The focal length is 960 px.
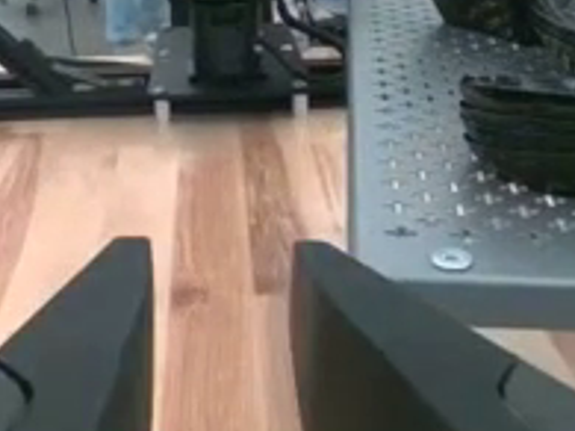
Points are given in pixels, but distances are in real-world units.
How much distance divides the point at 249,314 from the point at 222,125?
0.870 feet

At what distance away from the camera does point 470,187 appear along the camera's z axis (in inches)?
10.85

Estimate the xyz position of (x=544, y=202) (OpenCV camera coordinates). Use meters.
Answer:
(0.066, -0.004, 0.267)

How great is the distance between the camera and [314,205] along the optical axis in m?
0.588

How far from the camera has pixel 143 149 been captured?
0.679 meters

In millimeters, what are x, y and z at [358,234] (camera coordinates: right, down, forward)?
(17, 4, 251)

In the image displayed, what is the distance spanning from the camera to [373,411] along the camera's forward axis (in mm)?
84

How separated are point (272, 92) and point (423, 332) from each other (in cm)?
66.5

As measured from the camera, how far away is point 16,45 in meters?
0.771

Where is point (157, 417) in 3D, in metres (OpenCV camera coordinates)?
(-0.055, 0.083, 0.403)

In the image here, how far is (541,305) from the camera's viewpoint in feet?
0.747

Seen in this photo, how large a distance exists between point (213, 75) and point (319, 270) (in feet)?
2.168

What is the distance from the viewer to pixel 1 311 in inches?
18.70

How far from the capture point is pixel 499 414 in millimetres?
71

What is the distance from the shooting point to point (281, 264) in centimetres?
52.2
